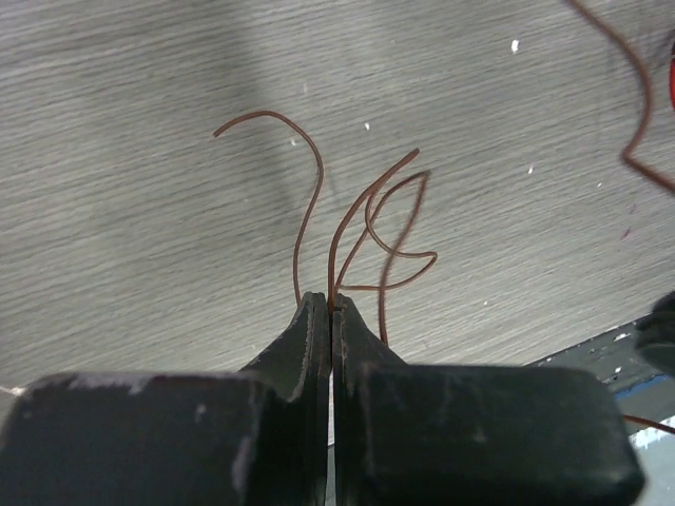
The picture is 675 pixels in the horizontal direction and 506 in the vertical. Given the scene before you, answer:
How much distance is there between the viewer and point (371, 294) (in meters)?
0.217

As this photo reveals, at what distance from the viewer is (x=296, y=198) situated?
0.619 ft

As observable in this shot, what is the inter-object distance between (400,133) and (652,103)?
149mm

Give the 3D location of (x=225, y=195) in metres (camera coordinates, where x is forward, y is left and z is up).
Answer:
(0.180, 0.049, 0.026)

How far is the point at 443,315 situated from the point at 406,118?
110 mm

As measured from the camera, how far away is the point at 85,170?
16.2 cm

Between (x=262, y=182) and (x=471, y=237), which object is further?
(x=471, y=237)

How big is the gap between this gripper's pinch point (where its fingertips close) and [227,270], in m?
0.065

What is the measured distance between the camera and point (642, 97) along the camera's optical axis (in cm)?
22.1

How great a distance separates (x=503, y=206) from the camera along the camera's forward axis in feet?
0.722

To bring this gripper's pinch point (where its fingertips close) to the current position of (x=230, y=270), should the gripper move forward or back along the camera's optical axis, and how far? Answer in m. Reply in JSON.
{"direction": "forward", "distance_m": 0.042}

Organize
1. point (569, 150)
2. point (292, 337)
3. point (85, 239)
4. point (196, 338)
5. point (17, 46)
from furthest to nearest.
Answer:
1. point (569, 150)
2. point (196, 338)
3. point (85, 239)
4. point (17, 46)
5. point (292, 337)

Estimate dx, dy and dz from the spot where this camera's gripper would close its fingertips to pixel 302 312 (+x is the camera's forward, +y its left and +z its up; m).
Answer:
(-0.027, 0.007, 0.001)

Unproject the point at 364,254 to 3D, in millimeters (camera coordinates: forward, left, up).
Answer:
(208, -13, 0)

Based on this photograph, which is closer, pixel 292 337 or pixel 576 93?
pixel 292 337

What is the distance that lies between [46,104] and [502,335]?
0.253 metres

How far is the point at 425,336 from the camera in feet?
0.773

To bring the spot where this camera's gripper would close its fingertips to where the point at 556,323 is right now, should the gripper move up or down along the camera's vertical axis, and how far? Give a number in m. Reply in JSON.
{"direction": "down", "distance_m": 0.025}

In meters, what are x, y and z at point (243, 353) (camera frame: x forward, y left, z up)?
(0.208, 0.048, -0.049)

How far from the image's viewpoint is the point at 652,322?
0.079 meters

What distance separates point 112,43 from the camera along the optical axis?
0.150m

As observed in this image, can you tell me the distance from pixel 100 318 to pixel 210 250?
0.188ft

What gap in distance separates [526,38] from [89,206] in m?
0.208

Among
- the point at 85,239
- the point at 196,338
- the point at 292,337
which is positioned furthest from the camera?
the point at 196,338

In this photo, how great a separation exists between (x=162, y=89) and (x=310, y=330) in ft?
0.384

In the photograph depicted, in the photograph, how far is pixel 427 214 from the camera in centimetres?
20.9

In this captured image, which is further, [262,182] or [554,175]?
[554,175]
